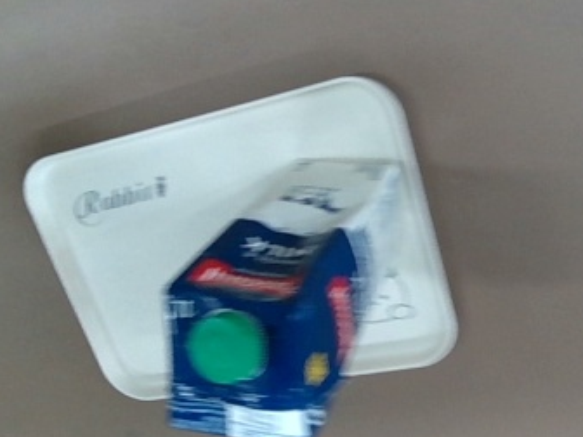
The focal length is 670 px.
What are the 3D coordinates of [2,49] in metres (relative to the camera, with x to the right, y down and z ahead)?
(-0.210, -0.124, 0.519)

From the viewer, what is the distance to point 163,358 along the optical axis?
57.5 cm

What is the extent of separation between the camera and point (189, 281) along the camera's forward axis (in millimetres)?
322

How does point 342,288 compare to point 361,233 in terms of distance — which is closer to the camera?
point 342,288

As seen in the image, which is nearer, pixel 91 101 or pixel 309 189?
pixel 309 189

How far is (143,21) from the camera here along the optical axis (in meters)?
0.478

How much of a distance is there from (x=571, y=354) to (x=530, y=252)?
8.6 centimetres

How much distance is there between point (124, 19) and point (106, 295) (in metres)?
0.222

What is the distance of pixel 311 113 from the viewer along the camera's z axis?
45.8 cm

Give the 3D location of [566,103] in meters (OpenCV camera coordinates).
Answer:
(0.173, -0.073, 0.408)

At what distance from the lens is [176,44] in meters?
0.476

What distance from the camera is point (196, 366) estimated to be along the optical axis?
303 millimetres

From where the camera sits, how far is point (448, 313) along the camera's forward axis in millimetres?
476

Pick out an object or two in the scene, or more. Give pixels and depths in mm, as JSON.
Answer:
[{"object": "tray", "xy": [136, 254], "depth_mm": 544}, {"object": "carton", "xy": [264, 333], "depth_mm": 294}]

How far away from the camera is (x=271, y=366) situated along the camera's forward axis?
0.295 meters

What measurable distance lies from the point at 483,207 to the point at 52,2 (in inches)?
13.10

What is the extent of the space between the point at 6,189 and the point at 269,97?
0.798 feet

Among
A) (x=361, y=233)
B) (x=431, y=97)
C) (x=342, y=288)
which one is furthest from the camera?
(x=431, y=97)
